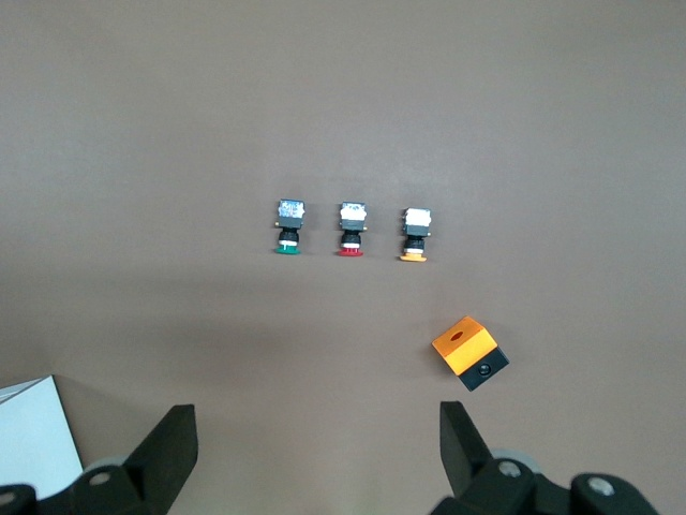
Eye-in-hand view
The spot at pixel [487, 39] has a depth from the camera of 60 cm.
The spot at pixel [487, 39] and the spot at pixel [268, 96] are 33 cm apart.
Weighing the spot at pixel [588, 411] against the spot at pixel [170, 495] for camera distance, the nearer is the spot at pixel [170, 495].
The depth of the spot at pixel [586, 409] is 67 cm.
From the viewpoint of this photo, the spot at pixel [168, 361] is 64 cm away.
